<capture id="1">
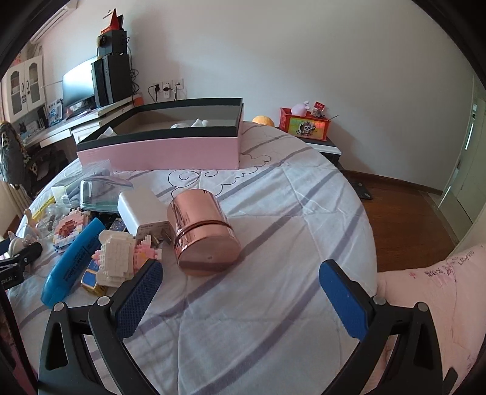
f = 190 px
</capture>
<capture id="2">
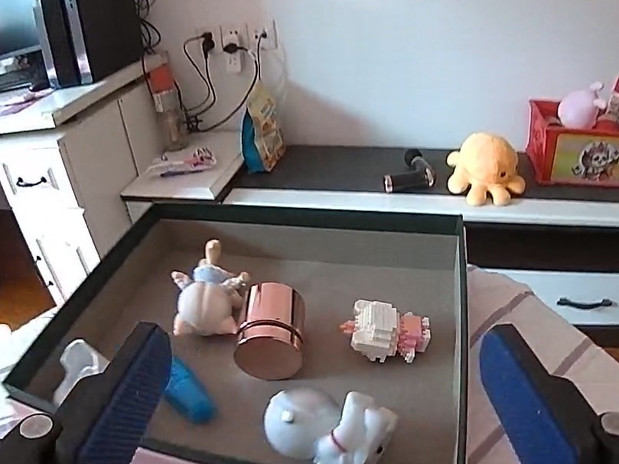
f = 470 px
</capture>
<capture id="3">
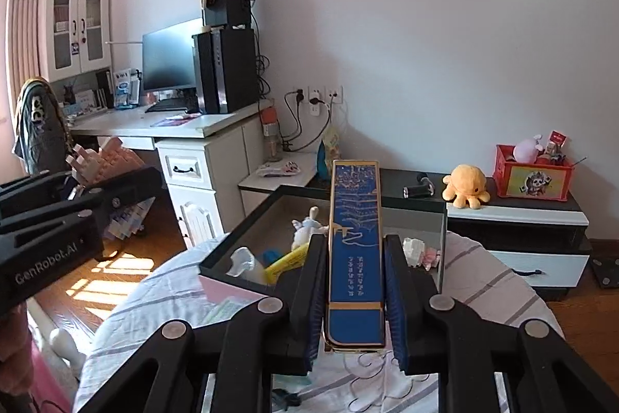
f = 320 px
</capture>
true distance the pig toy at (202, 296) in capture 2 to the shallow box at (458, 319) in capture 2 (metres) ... 0.180
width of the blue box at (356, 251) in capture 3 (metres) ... 0.017
